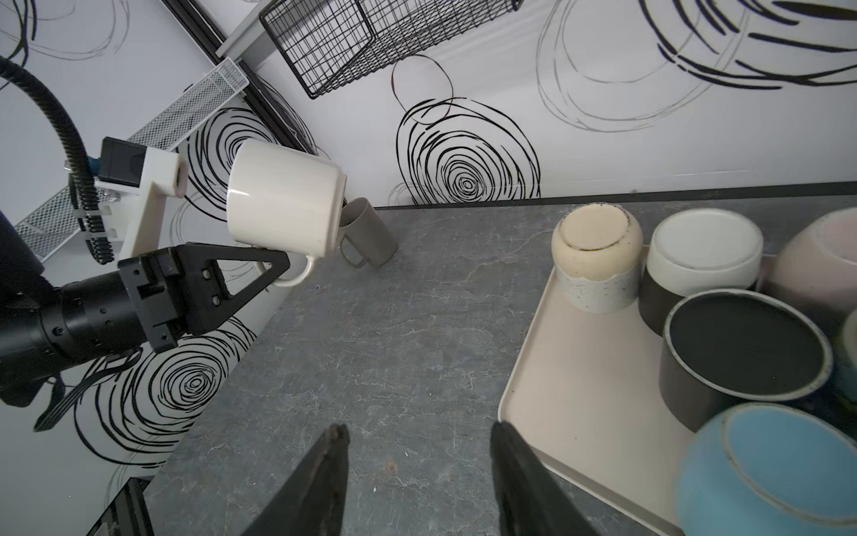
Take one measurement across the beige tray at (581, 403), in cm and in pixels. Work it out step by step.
True size ≈ 16.8 cm
Edge pixels: (583, 488), (647, 327)
Size in the image = √((647 − 583)² + (488 − 327)²) = 173 px
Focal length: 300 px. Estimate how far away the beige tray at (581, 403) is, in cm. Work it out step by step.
Depth = focal length × true size / size in the image = 300 × 16.8 / 173 = 29.1 cm
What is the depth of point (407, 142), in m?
0.633
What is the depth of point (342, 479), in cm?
8.6
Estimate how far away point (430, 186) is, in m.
0.689
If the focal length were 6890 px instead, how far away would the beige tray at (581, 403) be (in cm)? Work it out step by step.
Depth = focal length × true size / size in the image = 6890 × 16.8 / 173 = 669.1 cm
